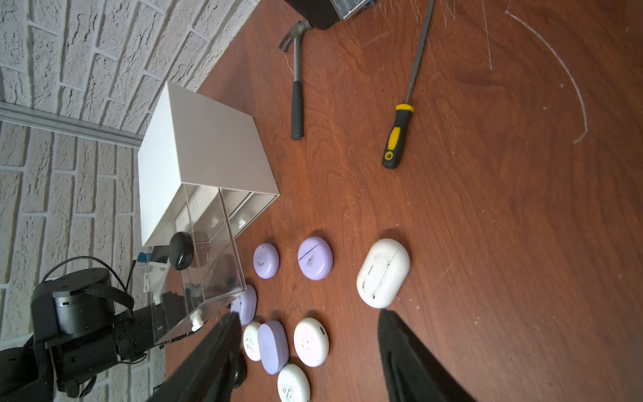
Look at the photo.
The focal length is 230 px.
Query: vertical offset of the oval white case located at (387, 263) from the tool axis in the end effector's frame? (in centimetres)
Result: The gripper should go 5.8 cm down.
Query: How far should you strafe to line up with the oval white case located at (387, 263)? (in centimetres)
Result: About 7.1 cm to the right, I think.
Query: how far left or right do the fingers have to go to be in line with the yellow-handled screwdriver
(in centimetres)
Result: 8.0 cm to the right, roughly.
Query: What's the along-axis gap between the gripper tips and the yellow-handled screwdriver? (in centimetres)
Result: Something like 15.7 cm.
